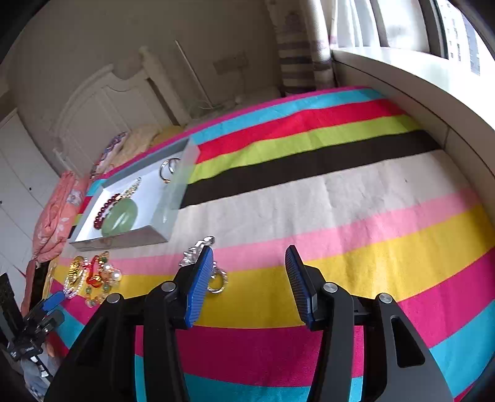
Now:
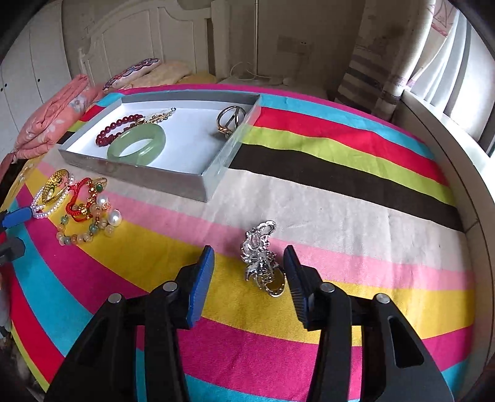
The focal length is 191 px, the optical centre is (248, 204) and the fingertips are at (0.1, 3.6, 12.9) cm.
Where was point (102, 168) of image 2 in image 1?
[103, 244]
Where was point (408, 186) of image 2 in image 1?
[349, 140]
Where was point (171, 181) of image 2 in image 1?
[143, 236]
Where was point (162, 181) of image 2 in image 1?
[139, 238]
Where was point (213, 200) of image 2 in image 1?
[172, 238]
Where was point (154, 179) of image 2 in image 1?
[134, 239]
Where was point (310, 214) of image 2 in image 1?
[241, 218]
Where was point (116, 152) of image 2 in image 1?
[107, 230]
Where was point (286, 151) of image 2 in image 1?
[219, 174]
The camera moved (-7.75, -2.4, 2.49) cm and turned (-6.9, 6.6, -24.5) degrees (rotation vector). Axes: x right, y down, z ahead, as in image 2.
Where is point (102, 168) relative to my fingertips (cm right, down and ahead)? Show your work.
Match in image 1: (103, 244)
Lens distortion: too large to triangulate
Estimated depth ≈ 16.6 cm
Right of the camera ≈ -16.6 cm
Down from the camera ≈ -4.1 cm
Offset = (right, down, depth) - fingertips = (-16.6, -4.1, 16.6) - (0.1, 3.6, 12.9) = (-16.7, -7.7, 3.7) cm
Between the fingers? no
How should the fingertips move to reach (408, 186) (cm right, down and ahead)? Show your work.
Match in image 1: (349, 140)
Lens distortion: too large to triangulate
Estimated depth ≈ 17.5 cm
Right of the camera ≈ 20.0 cm
Down from the camera ≈ -2.3 cm
Offset = (right, down, depth) - fingertips = (20.0, -2.3, 17.5) - (0.1, 3.6, 12.9) = (19.9, -5.9, 4.6) cm
Between the fingers? no
